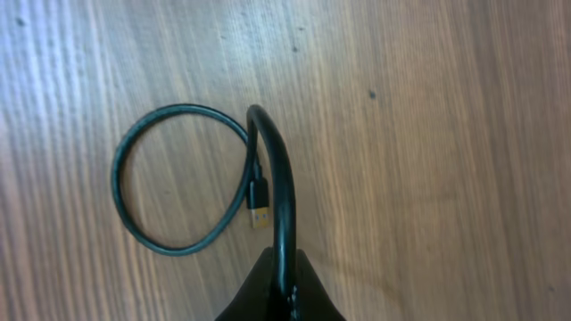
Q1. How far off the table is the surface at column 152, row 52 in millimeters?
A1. 0 millimetres.

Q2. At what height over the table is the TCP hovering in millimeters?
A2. 107 millimetres.

